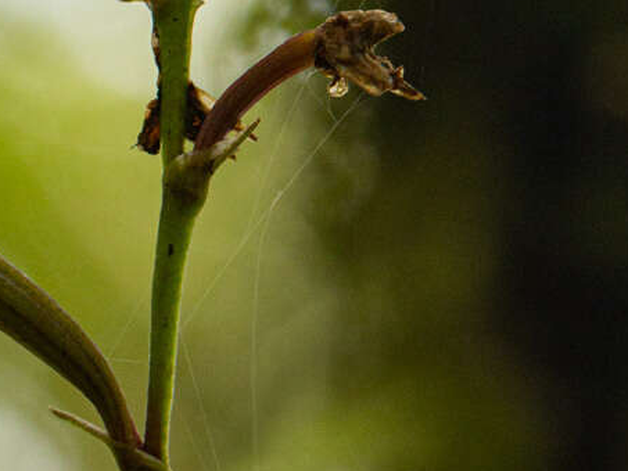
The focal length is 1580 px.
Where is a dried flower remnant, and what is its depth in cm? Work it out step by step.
Pixel: (322, 54)
Endpoints: (196, 136), (402, 31)
Size in the image = √((402 − 196)² + (136 − 31)²) = 231 px
Real size ≈ 2.1 cm
Depth = focal length × real size ÷ size in the image = 1580 × 2.1 ÷ 231 = 14.4 cm
